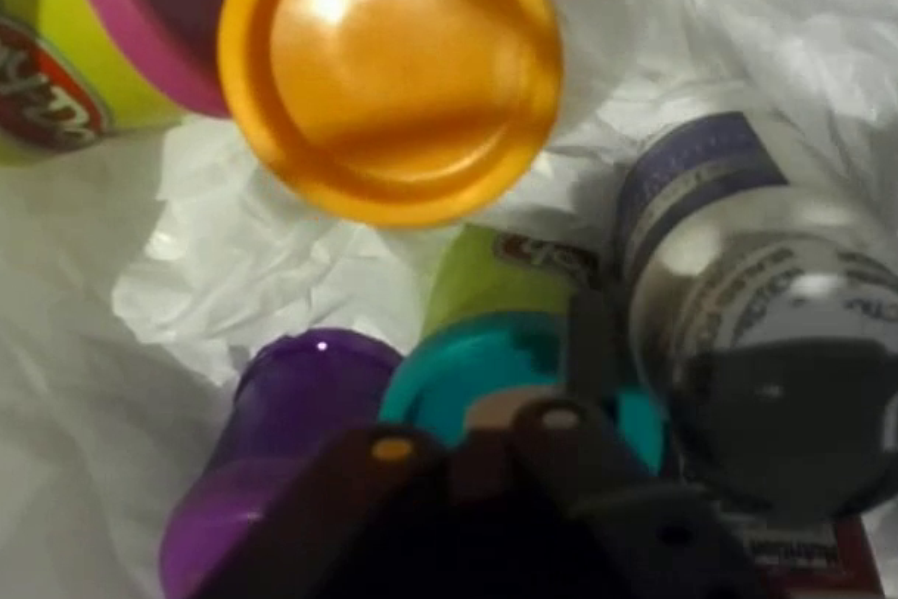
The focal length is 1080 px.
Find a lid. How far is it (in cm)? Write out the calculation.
Position in the image: (391, 62)
Edges: (220, 57), (561, 57)
Size in the image = 561 − 220 = 341 px
True size ≈ 4.9 cm
Distance = focal length × true size ÷ size in the image = 1080 × 4.9 ÷ 341 = 15.5 cm
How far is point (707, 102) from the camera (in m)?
0.21
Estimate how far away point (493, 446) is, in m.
0.13
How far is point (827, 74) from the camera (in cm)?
20.7
